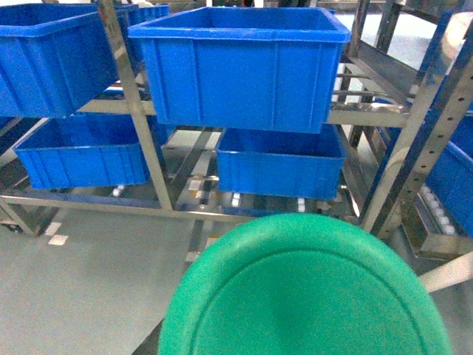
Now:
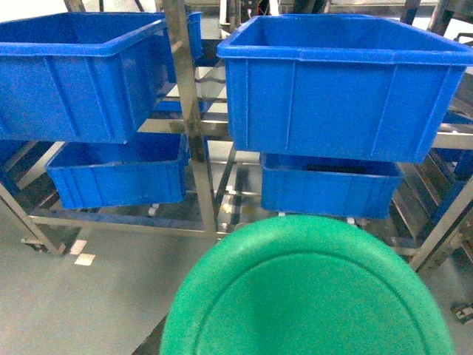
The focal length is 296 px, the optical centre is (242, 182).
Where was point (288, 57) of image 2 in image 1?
[185, 36]
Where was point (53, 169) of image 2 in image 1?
[21, 151]
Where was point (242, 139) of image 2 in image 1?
[161, 112]
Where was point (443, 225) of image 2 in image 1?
[377, 201]
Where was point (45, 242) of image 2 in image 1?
[20, 222]
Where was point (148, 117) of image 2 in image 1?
[93, 97]
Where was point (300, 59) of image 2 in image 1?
[194, 38]
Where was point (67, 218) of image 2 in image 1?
[37, 198]
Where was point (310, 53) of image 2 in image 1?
[202, 32]
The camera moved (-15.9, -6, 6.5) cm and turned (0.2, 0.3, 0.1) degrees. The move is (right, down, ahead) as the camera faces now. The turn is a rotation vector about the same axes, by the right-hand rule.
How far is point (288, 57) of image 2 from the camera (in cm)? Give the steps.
Same point in image 1: (185, 36)
Lens distortion: small
With the camera's turn undone = (185, 36) rotated by (-0.2, -0.3, -0.1) degrees = (183, 37)
Shift in x = 183 - 288 = -105 px
Pixels from centre = 183 - 242 = -59 px
Depth = (focal length * move right - pixels from centre * move ahead) / shift = (296 * (-15.9) - (-59) * 6.5) / (-105) = (-4706.4 - (-383.5)) / (-105) = -4322.9 / (-105) = 41.2 cm
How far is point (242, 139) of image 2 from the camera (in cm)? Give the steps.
Same point in image 1: (161, 112)
Lens distortion: small
With the camera's turn undone = (161, 112) rotated by (-0.2, -0.3, -0.1) degrees = (159, 113)
Shift in x = 159 - 242 = -83 px
Pixels from centre = 159 - 242 = -83 px
Depth = (focal length * move right - pixels from centre * move ahead) / shift = (296 * (-15.9) - (-83) * 6.5) / (-83) = (-4706.4 - (-539.5)) / (-83) = -4166.9 / (-83) = 50.2 cm
